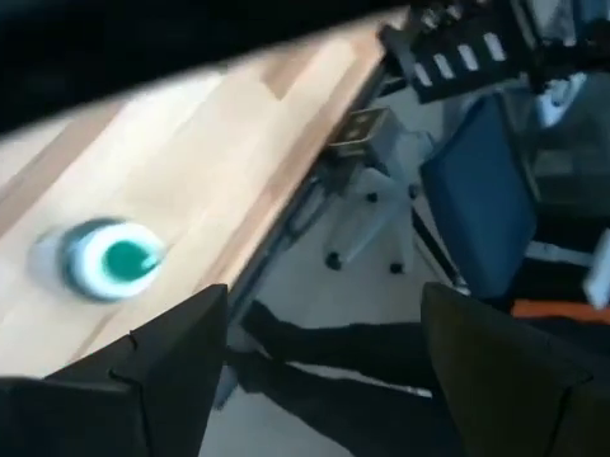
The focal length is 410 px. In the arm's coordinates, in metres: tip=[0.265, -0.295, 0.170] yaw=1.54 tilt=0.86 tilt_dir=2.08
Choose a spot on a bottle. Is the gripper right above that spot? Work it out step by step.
Bottle: pixel (111, 258)
Where the gripper would land: (106, 279)
Error right in the picture ≈ 0.003 m
Error up in the picture ≈ 0.012 m
Picture right, in the arm's axes = (cos(yaw), sin(yaw)) = (cos(1.54), sin(1.54)) = (0.031, 1.000)
Picture up, in the arm's axes = (-sin(yaw), cos(yaw)) = (-1.000, 0.031)
Move = error right × picture right + error up × picture up = 0.003 × (0.031, 1.000) + 0.012 × (-1.000, 0.031) = (-0.012, 0.003) m
Goal = tip + move = (0.265, -0.295) + (-0.012, 0.003) = (0.253, -0.292) m
Length of the move = √((-0.012)² + 0.003²) = 0.012 m
Lined up (within 0.02 m)? 0.012 < 0.02, so yes
